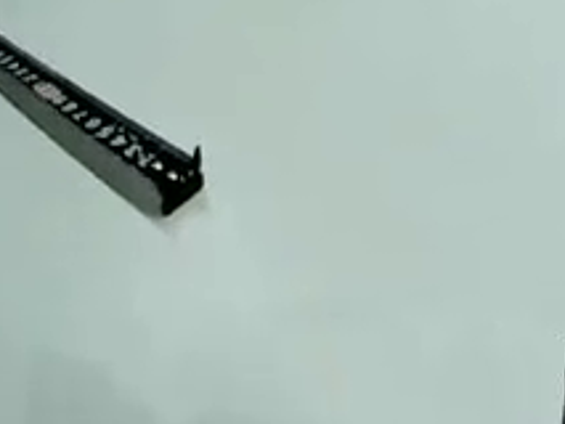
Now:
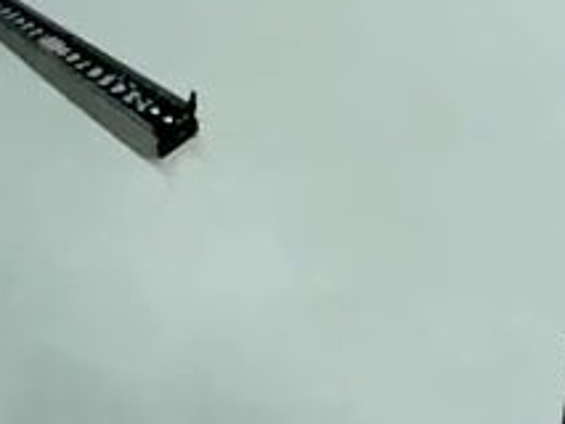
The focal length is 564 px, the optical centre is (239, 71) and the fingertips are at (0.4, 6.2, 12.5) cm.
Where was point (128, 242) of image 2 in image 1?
[133, 306]
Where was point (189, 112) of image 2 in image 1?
[194, 168]
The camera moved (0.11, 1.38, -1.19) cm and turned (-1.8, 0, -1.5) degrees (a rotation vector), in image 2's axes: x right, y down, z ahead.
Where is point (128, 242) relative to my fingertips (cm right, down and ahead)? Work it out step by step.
In image 1: (133, 306)
Lens distortion: too large to triangulate
Depth ≈ 21.1 cm
Right of the camera ≈ -4.3 cm
Down from the camera ≈ 6.7 cm
Offset = (right, down, depth) - fingertips = (-4.3, 6.7, 21.1) - (0.4, 6.2, 12.5) = (-4.7, 0.5, 8.6) cm
If I closed now, would that point be between the fingertips? no
